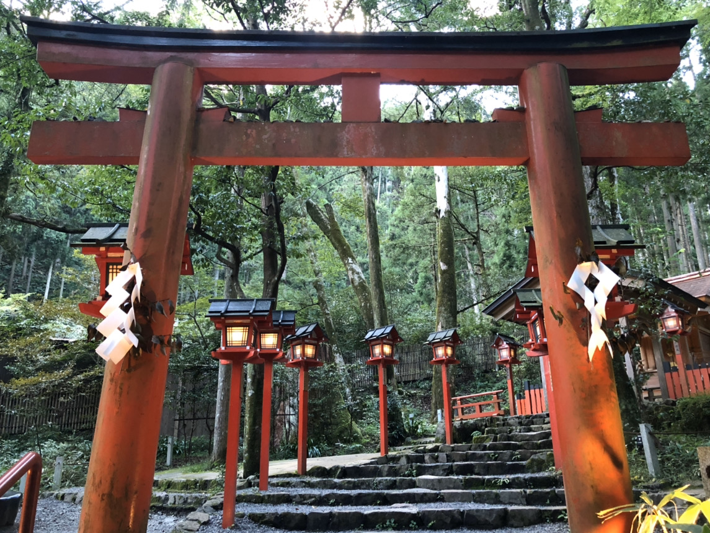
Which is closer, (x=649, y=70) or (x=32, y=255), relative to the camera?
(x=649, y=70)

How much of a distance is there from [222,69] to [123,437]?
132 inches

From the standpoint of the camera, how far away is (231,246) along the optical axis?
10.1 metres

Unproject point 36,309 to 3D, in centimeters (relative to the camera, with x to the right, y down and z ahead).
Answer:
(-906, 122, 1397)

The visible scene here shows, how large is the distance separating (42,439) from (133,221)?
11971 millimetres

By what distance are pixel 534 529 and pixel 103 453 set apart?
490cm

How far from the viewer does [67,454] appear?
11.7 meters

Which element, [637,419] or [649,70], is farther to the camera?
[637,419]

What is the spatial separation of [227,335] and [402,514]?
3279 mm

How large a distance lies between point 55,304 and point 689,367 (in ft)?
58.7

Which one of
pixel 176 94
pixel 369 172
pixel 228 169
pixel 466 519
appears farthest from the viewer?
pixel 369 172

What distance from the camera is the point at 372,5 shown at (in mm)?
10559

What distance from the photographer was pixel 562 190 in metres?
4.17

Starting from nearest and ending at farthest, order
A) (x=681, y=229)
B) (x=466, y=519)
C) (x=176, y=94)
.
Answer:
(x=176, y=94) < (x=466, y=519) < (x=681, y=229)

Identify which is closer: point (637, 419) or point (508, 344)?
point (637, 419)

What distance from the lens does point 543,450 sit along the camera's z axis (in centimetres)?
887

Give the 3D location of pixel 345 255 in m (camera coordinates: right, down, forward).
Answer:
(-0.32, -0.39, 17.07)

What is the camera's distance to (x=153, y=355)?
3.83 meters

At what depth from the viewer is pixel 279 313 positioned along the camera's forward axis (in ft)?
27.0

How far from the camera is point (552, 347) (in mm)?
4005

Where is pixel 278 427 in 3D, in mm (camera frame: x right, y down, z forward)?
(-2221, 4665, 14062)

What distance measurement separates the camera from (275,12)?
391 inches

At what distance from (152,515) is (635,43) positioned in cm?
919
